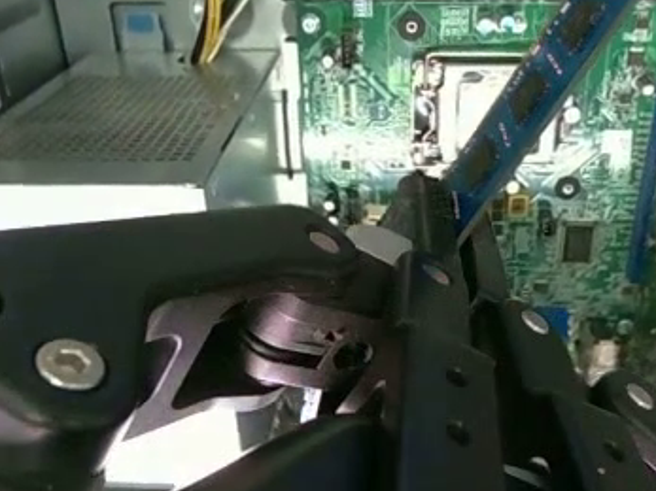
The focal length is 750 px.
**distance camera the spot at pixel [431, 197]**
It's roughly 15.5 centimeters from the lens.

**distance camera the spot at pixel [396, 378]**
It's roughly 9.4 centimeters from the lens.

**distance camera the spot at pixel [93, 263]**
It's roughly 9.1 centimeters from the lens.

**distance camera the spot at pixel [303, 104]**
It's roughly 34.5 centimeters from the lens.

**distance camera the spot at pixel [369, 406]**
It's roughly 9.9 centimeters from the lens.

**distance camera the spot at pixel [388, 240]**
It's roughly 13.6 centimeters from the lens.

